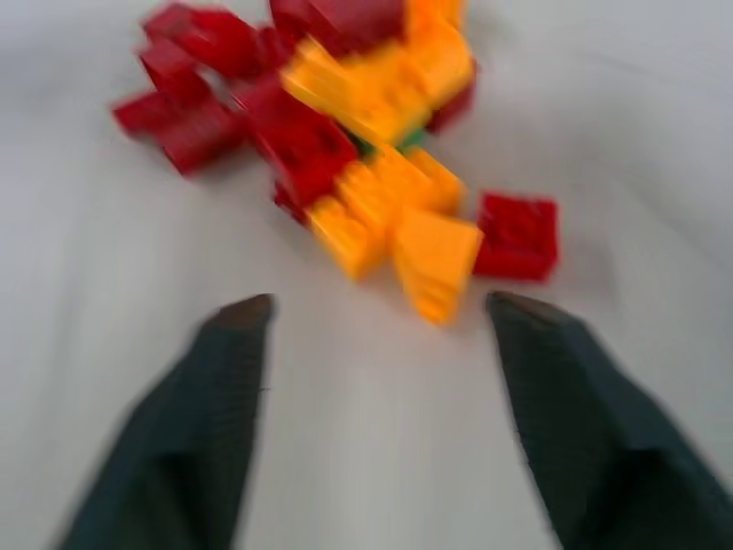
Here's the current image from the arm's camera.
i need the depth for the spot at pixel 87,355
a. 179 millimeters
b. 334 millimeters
a. 179 millimeters
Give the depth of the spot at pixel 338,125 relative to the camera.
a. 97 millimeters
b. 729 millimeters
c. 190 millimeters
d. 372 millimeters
c. 190 millimeters
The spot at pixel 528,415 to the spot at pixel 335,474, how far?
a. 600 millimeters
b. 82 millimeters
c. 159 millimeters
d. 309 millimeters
b. 82 millimeters
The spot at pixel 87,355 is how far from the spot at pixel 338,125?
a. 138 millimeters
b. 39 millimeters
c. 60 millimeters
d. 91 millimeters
a. 138 millimeters
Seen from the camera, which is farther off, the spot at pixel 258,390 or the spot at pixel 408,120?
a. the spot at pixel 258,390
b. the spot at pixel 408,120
b. the spot at pixel 408,120
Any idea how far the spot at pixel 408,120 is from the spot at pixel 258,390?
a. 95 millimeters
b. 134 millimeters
b. 134 millimeters
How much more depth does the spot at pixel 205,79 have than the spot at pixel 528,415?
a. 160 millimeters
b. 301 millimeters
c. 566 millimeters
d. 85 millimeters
a. 160 millimeters
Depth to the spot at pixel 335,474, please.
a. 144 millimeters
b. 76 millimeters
a. 144 millimeters
